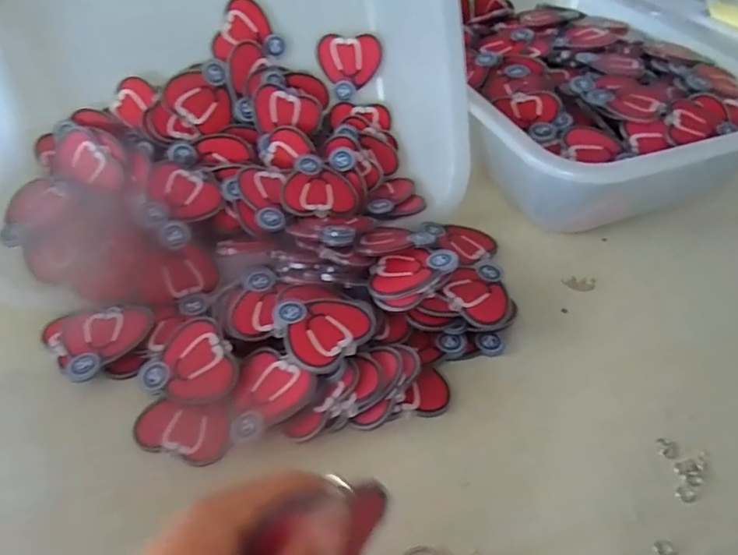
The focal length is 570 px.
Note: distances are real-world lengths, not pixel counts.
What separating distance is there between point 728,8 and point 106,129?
53.0 cm

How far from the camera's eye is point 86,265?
371mm

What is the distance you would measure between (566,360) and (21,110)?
39.2cm

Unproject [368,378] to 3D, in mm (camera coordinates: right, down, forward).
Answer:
(0, 55, 310)

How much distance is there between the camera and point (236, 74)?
41.6 cm

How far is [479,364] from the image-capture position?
33.8 centimetres

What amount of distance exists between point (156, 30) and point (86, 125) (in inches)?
4.49

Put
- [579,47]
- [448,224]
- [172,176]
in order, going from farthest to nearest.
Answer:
[579,47] → [448,224] → [172,176]

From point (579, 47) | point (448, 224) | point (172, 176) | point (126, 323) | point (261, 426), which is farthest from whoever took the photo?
point (579, 47)

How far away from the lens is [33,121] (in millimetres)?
393

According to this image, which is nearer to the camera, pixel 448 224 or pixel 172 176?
pixel 172 176

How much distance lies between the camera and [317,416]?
0.983 ft

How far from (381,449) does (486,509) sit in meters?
0.060

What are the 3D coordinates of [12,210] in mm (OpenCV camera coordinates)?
(-232, -43, 372)

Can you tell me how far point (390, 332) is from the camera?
1.121ft

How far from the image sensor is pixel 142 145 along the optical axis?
396 millimetres

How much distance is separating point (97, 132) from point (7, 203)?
74mm

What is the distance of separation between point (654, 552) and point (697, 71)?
1.231 feet

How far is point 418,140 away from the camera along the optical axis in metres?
0.442

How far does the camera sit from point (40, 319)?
1.155 feet

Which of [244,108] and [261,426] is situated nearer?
[261,426]

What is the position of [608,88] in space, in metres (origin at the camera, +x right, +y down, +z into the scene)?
(0.182, -0.143, 0.434)

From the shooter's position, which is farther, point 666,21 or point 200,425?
point 666,21
